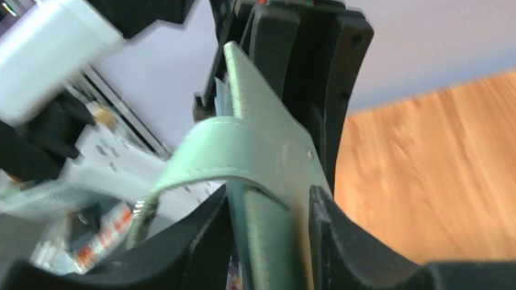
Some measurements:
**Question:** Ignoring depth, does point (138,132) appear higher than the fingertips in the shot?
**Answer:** yes

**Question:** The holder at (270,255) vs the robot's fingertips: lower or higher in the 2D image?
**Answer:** lower

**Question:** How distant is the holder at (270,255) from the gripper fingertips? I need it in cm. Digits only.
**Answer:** 3.2

